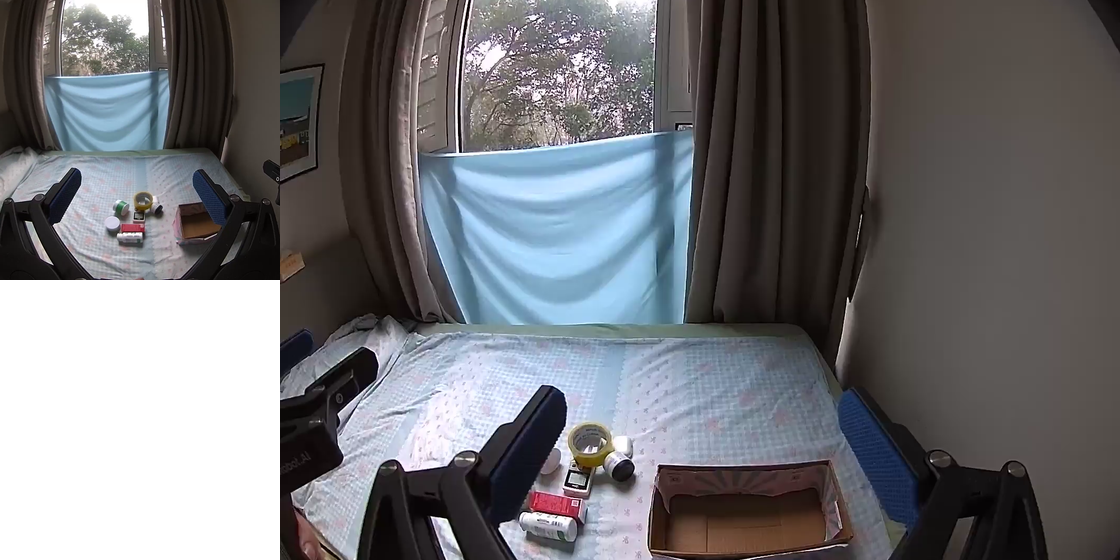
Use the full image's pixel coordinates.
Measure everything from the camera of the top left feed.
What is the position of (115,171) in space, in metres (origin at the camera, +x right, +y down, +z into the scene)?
(-0.166, 0.215, 0.877)

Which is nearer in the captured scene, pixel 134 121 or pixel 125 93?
pixel 125 93

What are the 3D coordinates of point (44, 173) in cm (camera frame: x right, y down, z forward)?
(-72.9, 26.8, 80.6)

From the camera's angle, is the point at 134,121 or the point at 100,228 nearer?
the point at 100,228

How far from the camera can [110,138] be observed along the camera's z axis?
4.217ft

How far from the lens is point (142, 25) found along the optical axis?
2.788 feet

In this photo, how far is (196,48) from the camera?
74.0cm

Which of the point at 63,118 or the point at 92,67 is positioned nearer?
the point at 92,67

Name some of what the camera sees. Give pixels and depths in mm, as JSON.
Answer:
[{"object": "round white lid", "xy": [112, 223], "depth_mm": 515}, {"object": "hanging blue cloth", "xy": [105, 112], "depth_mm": 1167}, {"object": "green tub", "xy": [121, 207], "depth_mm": 569}, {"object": "dark-capped jar", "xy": [156, 208], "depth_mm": 577}, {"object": "small digital scale", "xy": [138, 217], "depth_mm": 568}, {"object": "bed", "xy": [116, 172], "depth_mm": 868}]

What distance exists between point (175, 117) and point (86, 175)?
78.2cm

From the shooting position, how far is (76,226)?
498 mm

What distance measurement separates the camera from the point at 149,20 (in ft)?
2.62

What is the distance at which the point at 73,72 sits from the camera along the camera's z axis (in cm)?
101.7

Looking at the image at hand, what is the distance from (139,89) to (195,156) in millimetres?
731

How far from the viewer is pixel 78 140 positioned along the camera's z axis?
4.224 ft

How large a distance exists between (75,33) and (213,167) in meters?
1.66

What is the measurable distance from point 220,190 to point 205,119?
1.09m

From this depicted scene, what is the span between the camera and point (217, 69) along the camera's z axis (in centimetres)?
81.4
